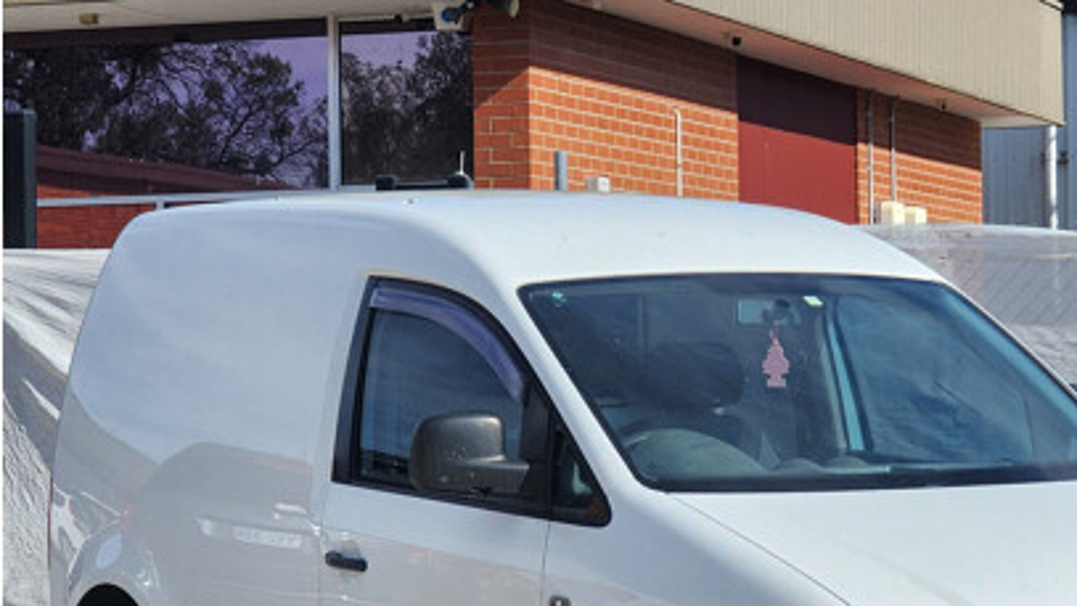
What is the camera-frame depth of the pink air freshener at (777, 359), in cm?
743.0
